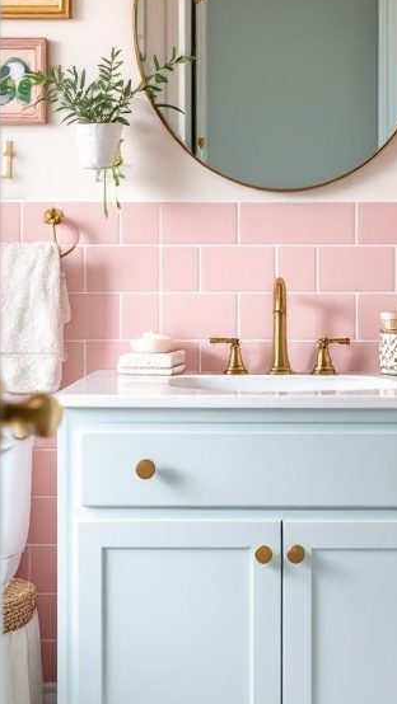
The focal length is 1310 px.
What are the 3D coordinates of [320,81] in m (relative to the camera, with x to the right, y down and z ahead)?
(0.29, -0.64, 3.07)

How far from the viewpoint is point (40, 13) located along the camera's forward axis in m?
3.12

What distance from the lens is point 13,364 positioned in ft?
10.2

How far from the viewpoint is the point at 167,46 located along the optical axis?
10.1 ft

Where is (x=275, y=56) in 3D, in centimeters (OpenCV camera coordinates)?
(18, -70, 307)

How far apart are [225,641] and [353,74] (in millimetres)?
1344

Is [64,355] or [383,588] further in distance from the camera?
[64,355]

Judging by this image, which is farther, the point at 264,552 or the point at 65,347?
the point at 65,347

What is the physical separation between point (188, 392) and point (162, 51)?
2.87ft

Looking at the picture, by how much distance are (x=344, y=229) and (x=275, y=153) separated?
9.8 inches

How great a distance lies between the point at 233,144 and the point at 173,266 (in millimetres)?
329

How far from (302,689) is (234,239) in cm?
107

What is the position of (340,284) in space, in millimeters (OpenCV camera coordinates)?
(343, -164, 3145)

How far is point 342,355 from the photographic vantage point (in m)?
3.14

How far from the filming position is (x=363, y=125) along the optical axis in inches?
121

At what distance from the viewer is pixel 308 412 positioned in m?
2.66

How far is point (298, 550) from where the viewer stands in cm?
265

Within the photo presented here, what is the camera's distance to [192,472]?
269cm

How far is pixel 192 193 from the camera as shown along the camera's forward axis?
3.14 metres

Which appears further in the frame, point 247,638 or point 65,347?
point 65,347

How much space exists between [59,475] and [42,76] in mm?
984
